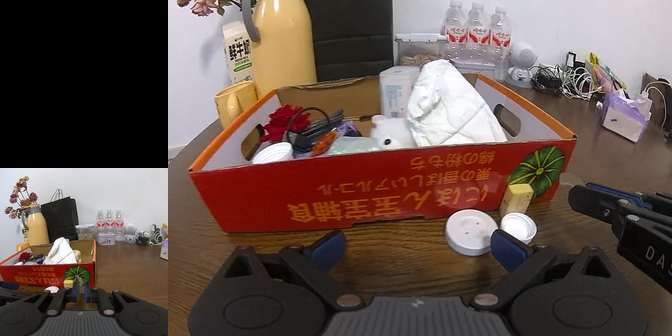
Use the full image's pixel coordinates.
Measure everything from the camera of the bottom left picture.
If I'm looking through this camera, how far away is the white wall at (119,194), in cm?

roughly 55.6 centimeters

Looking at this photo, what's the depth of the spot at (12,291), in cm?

roughly 11.0 centimeters

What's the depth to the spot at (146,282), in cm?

roughly 20.7 centimeters

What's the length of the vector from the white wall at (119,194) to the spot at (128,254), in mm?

roughly 452 millimeters

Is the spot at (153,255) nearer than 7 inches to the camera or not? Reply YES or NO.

NO

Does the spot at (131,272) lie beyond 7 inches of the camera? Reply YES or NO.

YES

